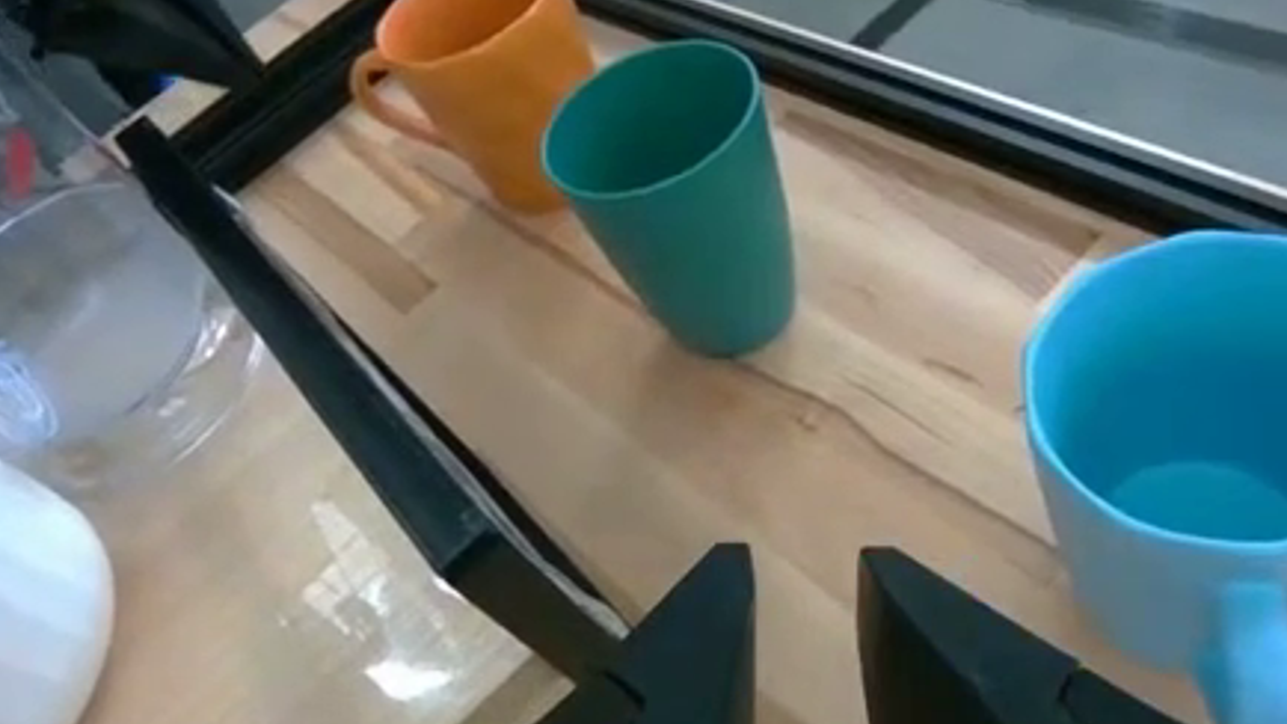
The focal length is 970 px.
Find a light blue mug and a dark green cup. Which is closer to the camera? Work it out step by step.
Light blue mug: pixel (1246, 405), depth ≈ 26.6 cm
Dark green cup: pixel (659, 143), depth ≈ 36.7 cm
Compare the depths: 26.6 < 36.7
Closer to the camera: light blue mug
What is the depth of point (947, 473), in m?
0.330
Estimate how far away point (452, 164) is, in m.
0.529
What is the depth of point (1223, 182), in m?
0.347
